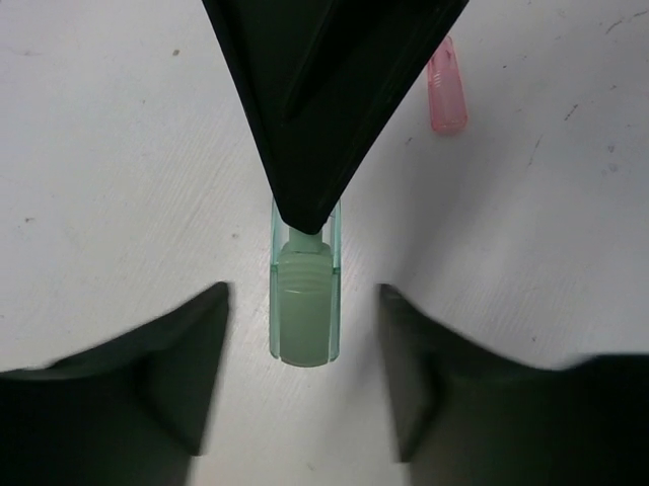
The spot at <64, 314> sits 34 cm from the camera.
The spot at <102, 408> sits 6 cm from the camera.
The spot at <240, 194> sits 34 cm from the camera.
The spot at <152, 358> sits 8 cm from the camera.
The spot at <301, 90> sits 10 cm from the camera.
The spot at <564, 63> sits 32 cm from the camera.
